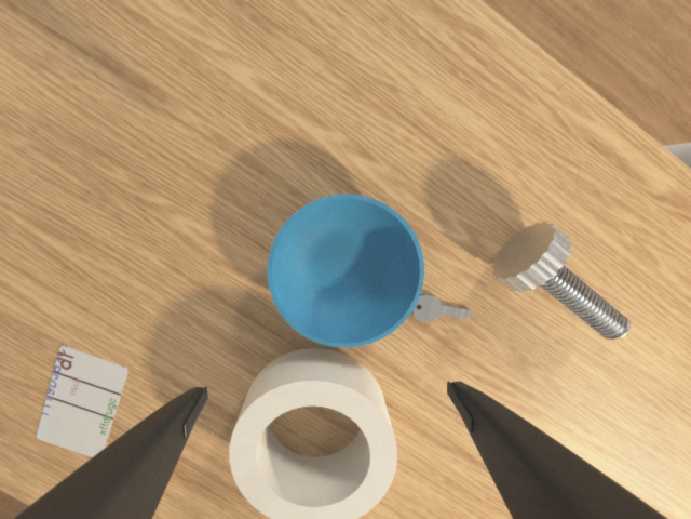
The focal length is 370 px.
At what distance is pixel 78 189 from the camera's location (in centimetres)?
24.9

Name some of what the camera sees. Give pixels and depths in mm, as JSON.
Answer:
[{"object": "card", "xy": [81, 401], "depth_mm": 277}, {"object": "bolt", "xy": [542, 262], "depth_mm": 227}, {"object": "key", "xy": [436, 309], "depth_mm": 275}, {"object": "bowl", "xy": [346, 270], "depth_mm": 266}]

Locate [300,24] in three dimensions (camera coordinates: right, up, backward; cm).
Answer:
(-2.9, 15.2, -23.8)

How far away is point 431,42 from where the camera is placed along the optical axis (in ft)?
0.804

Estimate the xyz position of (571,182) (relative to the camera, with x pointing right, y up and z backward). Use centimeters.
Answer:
(15.7, 5.3, -26.7)

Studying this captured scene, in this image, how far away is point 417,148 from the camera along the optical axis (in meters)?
0.257

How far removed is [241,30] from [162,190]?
0.389 feet

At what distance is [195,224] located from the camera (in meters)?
0.258

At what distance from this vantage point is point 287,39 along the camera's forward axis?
0.239 meters

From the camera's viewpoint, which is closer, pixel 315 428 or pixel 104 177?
pixel 104 177

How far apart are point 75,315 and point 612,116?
0.407 meters

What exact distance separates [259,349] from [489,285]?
17.8 centimetres

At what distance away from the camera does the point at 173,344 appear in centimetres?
27.3

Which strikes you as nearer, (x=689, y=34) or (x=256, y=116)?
(x=256, y=116)

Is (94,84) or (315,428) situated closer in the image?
(94,84)

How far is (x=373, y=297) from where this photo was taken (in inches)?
10.54

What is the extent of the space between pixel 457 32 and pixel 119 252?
10.89 inches

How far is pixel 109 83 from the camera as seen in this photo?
23.7 cm
